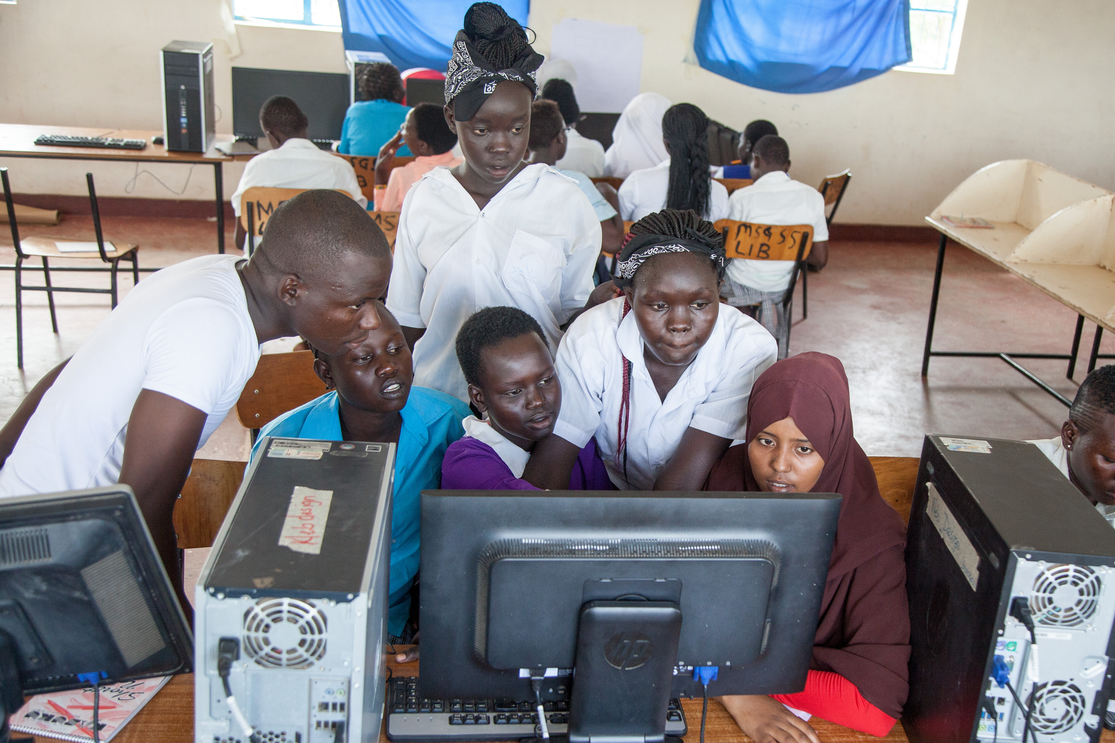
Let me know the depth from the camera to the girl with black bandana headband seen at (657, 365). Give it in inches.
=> 95.6 in
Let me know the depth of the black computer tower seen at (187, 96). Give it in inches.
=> 185.6 in
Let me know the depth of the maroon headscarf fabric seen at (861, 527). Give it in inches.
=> 86.3 in
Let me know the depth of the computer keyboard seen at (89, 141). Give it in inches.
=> 186.1 in
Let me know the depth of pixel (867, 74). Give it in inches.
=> 249.4 in
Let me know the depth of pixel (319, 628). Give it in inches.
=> 70.4 in
